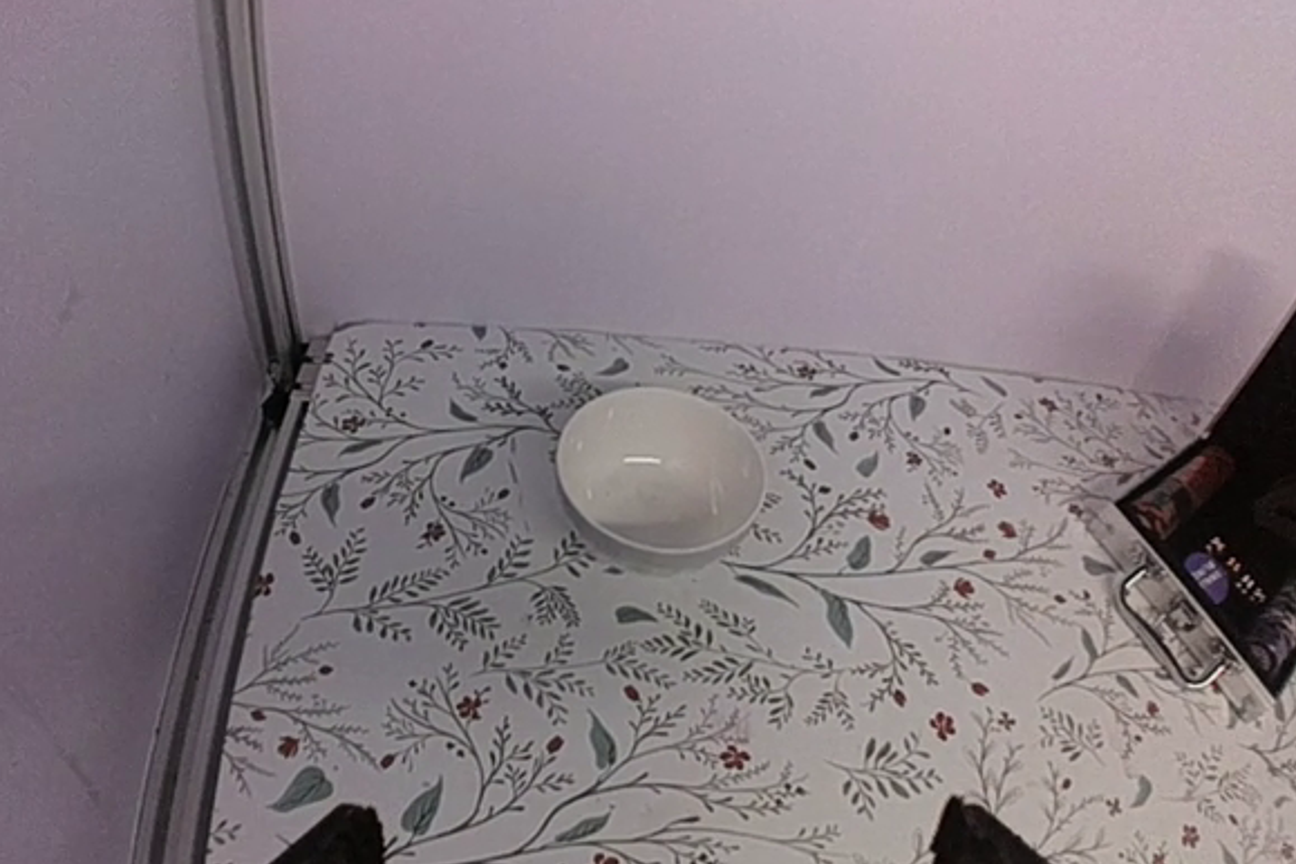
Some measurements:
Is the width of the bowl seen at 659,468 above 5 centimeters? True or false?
True.
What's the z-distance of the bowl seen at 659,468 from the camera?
Around 45.9 centimeters.
